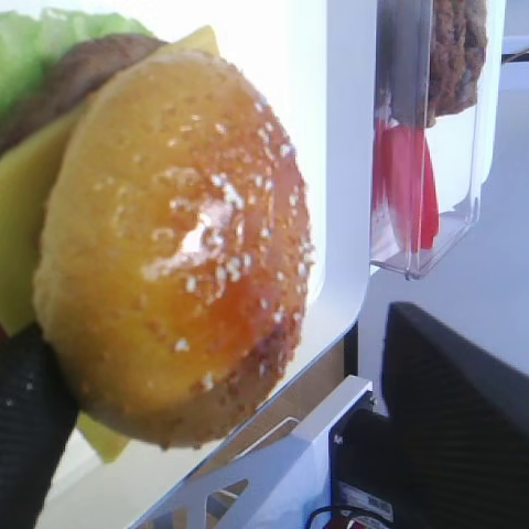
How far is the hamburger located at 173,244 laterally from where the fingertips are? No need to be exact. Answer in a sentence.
The off-center distance of the hamburger located at 173,244 from the gripper centerline is 0.01 m to the left.
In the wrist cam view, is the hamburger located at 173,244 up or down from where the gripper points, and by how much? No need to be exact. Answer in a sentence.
In the wrist camera image, the vertical offset of the hamburger located at 173,244 from the gripper's pointing line is 0.04 m up.
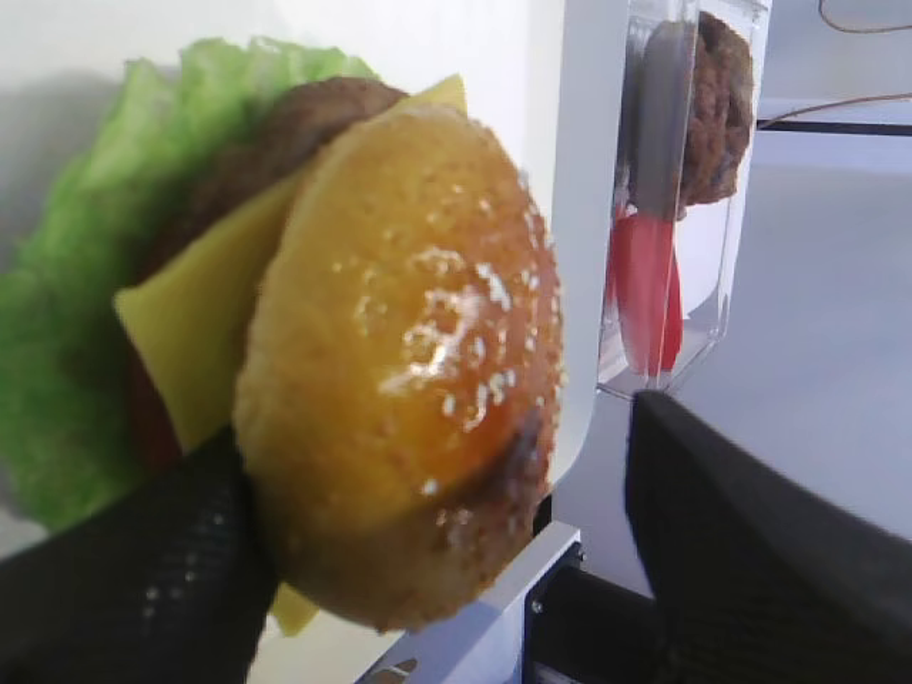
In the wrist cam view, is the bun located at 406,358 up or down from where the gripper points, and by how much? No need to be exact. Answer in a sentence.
In the wrist camera image, the vertical offset of the bun located at 406,358 from the gripper's pointing line is 0.03 m up.
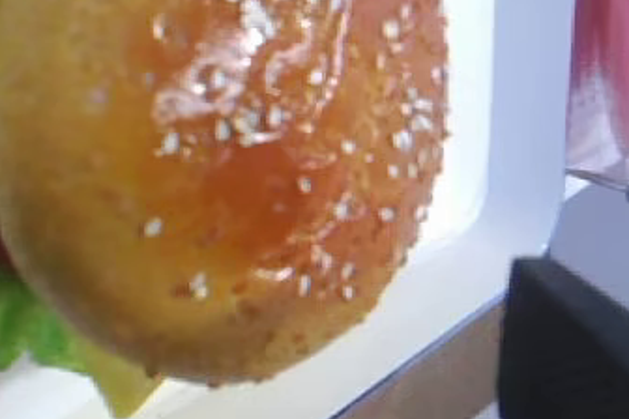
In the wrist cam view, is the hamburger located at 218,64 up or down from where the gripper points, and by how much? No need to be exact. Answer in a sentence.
In the wrist camera image, the vertical offset of the hamburger located at 218,64 from the gripper's pointing line is 0.04 m up.
